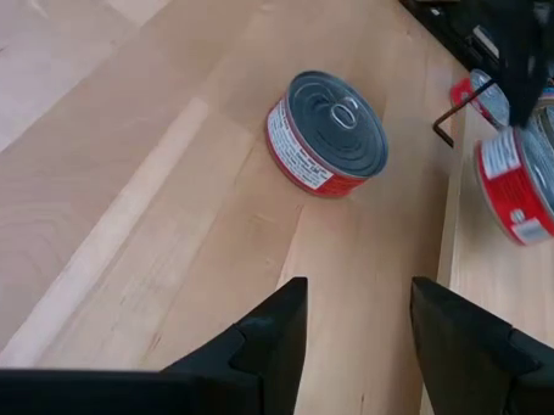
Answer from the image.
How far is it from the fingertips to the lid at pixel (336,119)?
Roughly 18.5 centimetres.
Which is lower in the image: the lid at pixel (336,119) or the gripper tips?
The gripper tips.
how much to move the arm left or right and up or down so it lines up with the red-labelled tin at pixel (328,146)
1.0 centimetres to the left, 1.5 centimetres up.
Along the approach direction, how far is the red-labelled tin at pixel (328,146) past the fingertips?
Roughly 16.0 centimetres.
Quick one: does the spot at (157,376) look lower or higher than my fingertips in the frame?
Lower.
